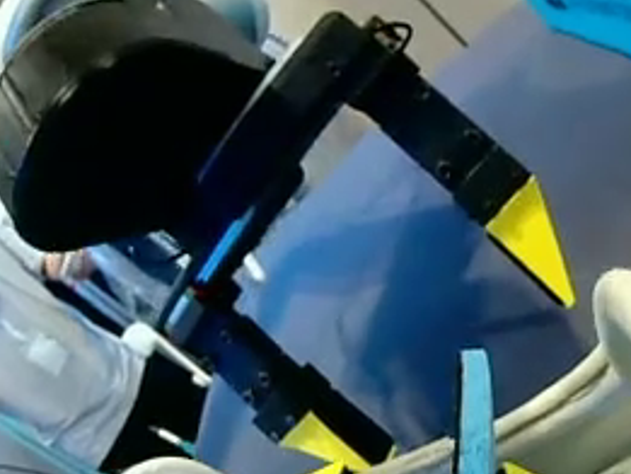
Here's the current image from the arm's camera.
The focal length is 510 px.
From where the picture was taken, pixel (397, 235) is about 49.8 cm away.
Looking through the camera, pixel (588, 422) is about 12.1 cm away.
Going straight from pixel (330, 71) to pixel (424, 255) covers 30.8 cm.
